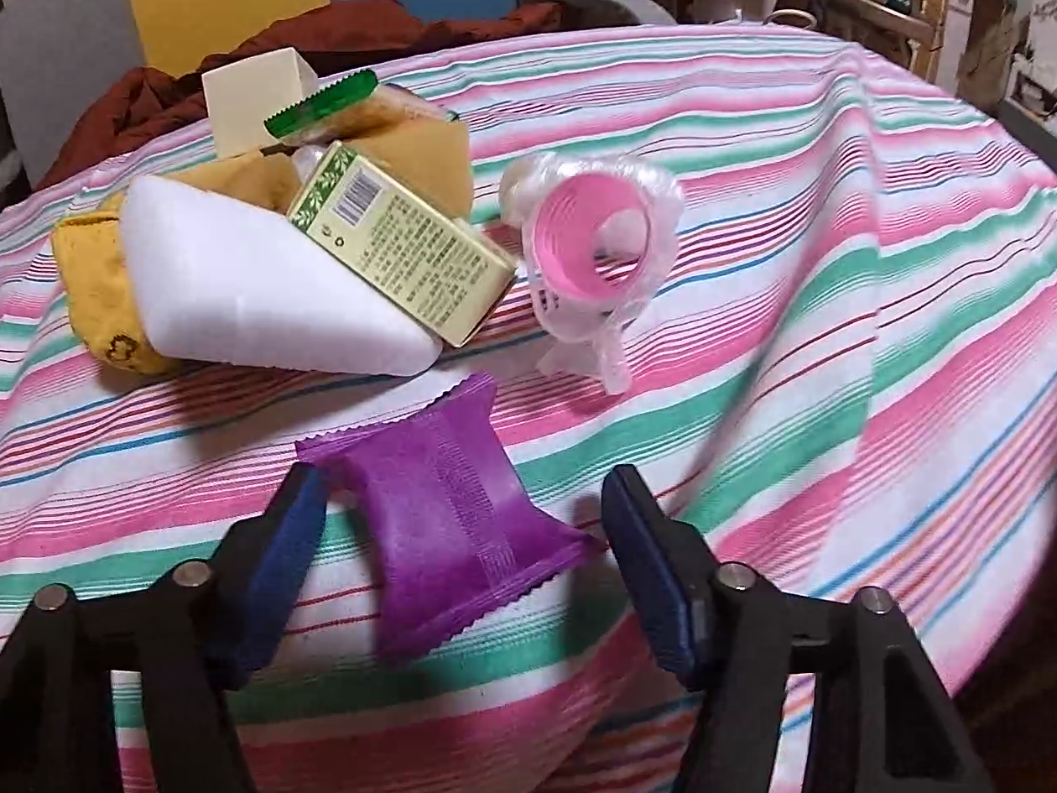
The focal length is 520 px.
Estimate the green printed box at (405, 242)'s real width, not how big it looks in the image. (Unit: mm) Number only. 30
What is the longest dimension of the green printed box at (405, 242)? (Unit: mm) Number only. 69
what's the real distance the purple packet at (455, 511) to the white sponge at (264, 284)
(Unit: mm) Number only. 69
How far is the cream box at (251, 100) away from the green printed box at (405, 242)? (Unit: mm) Number only. 146
If I'm looking through this camera, how far away is the cream box at (251, 100)? (Unit: mm) Number only. 225
